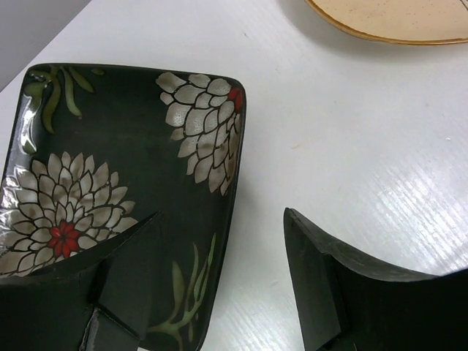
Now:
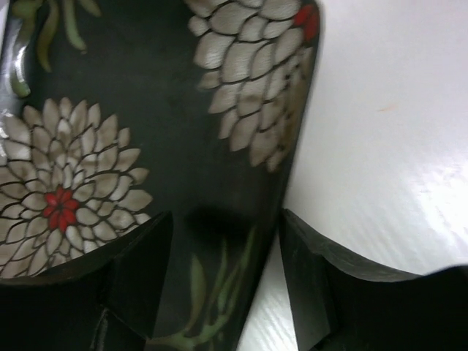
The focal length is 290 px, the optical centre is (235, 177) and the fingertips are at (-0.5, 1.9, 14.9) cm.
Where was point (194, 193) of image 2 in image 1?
[169, 216]
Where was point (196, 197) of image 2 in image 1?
[172, 217]
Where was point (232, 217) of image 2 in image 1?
[198, 229]
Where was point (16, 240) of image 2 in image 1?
[26, 269]
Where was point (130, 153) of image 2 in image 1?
[120, 190]
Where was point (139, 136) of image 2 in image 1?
[126, 177]
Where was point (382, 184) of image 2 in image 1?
[298, 196]
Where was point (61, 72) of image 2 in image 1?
[61, 133]
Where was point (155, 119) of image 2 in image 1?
[137, 164]
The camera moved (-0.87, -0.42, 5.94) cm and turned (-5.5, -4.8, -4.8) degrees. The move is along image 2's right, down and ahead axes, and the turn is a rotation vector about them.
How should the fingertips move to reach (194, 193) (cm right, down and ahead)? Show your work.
Match in image 1: (169, 216)
Lens distortion: small
With the camera's turn undone = (169, 216) rotated by (5.5, 4.8, 4.8) degrees = (193, 183)
Shift in y = 183 - 193 = -10 px
Pixels from centre = 183 - 177 = 6 px
Depth = (focal length × move down - pixels from centre × move ahead) / shift = (290 × (-0.42) - 6 × 5.94) / (-10) = (-121.8 - 35.64) / (-10) = -157.44 / (-10) = 15.7 cm
Right of the camera = (x - centre x) × depth / focal length = (194 - 235) × 15.7 / 290 = -2.2 cm
Down from the camera = (y - centre y) × depth / focal length = (193 - 177) × 15.7 / 290 = 0.9 cm
Offset = (right, down, depth) - fingertips = (-2.2, 0.9, 15.7) - (-0.5, 1.9, 14.9) = (-1.7, -1.0, 0.8) cm
Between the fingers? maybe
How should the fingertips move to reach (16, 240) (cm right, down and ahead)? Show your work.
Match in image 1: (26, 269)
Lens distortion: small
With the camera's turn undone = (26, 269) rotated by (5.5, 4.8, 4.8) degrees = (60, 220)
Shift in x = 60 - 16 = 44 px
Pixels from centre = 60 - 235 = -175 px
Depth = (focal length × move right - pixels from centre × move ahead) / shift = (290 × (-0.87) - (-175) × 5.94) / 44 = (-252.3 - (-1039.5)) / 44 = 787.2 / 44 = 17.9 cm
Right of the camera ≈ -13.7 cm
Down from the camera ≈ 4.0 cm
Offset = (right, down, depth) - fingertips = (-13.7, 4.0, 17.9) - (-0.5, 1.9, 14.9) = (-13.2, 2.1, 3.0) cm
Between the fingers? no
